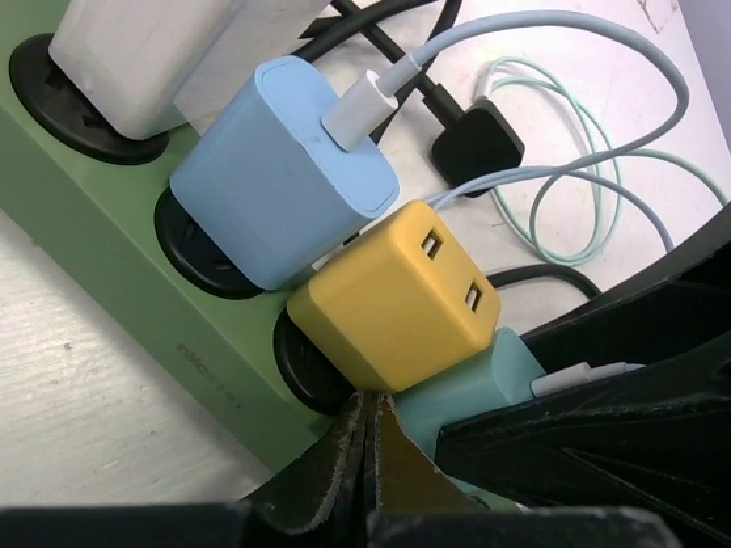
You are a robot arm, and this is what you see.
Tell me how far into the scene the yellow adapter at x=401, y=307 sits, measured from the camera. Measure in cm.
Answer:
Approximately 13 cm.
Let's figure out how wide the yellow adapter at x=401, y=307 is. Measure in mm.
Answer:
Approximately 48 mm.
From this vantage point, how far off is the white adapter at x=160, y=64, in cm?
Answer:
Approximately 11 cm.
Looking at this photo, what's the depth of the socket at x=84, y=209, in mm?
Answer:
Approximately 123 mm.
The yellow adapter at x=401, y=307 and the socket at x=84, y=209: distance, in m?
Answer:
Approximately 0.08 m.
